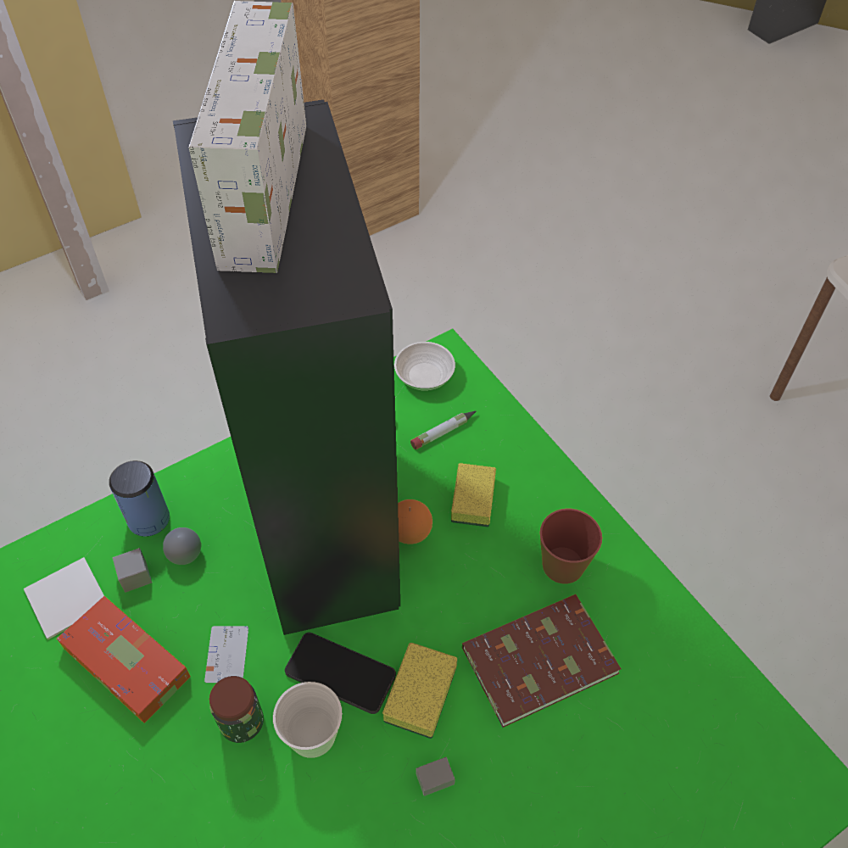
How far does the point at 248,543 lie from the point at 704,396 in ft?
4.694

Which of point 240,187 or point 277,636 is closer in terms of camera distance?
point 240,187

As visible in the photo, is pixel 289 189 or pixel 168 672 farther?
pixel 168 672

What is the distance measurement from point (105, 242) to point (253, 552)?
65.37 inches

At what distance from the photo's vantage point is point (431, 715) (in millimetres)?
1291

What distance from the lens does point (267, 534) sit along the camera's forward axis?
1165mm

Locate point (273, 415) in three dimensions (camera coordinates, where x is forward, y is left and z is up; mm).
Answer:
(984, 156, 9)

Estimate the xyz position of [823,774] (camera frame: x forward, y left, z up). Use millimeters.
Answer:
(1281, -539, -472)

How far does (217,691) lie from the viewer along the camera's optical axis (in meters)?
1.243

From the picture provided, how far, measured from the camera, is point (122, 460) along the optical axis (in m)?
2.341

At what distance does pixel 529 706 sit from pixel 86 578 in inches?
27.10

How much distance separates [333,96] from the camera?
7.837 feet

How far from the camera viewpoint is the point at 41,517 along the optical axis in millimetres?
2242

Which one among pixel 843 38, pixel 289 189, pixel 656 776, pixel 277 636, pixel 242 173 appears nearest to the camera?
pixel 242 173

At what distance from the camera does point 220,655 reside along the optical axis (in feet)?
4.511

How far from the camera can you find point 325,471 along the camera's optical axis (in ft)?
3.571

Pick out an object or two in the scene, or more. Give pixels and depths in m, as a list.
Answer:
- bowl (424, 365): 1.699 m
- cup (308, 718): 1.317 m

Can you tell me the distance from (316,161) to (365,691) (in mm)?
728
